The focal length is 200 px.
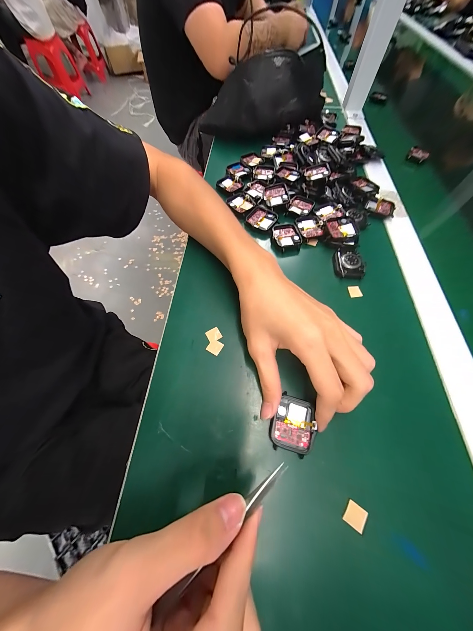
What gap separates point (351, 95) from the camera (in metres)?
0.536

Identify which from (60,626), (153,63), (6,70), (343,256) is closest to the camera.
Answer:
(60,626)

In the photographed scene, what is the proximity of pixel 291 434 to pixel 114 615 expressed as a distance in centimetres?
14.1

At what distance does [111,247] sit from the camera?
127.2 cm

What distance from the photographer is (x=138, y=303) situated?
1100mm

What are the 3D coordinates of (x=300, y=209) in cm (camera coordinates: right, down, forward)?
(10.1, -16.5, 31.5)

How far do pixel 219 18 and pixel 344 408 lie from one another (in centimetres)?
93.1

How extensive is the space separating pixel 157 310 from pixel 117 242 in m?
0.595

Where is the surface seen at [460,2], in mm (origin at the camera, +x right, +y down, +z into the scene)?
(1066, -1493, 959)

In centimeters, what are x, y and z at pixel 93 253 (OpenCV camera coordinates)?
(-89.6, -38.6, 125.9)

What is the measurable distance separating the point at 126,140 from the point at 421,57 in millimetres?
1868

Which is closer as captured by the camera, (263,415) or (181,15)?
(263,415)

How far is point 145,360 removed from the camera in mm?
383

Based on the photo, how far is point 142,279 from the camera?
1.179m

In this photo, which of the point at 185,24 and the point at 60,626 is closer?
the point at 60,626

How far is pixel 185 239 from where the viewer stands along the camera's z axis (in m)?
1.319

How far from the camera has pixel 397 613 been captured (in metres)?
0.161

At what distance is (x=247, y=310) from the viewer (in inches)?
7.60

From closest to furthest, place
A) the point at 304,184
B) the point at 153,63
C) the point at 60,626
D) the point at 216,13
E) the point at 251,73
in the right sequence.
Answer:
the point at 60,626, the point at 304,184, the point at 251,73, the point at 216,13, the point at 153,63

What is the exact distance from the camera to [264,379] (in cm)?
18.8

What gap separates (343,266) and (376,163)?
27.2cm

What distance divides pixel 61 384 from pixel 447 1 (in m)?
2.035

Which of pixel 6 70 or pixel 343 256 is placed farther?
pixel 343 256
